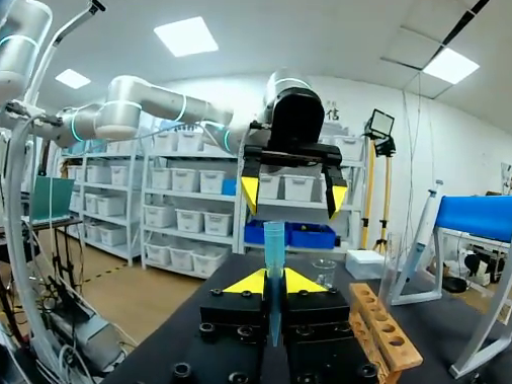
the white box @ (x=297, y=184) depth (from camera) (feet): 7
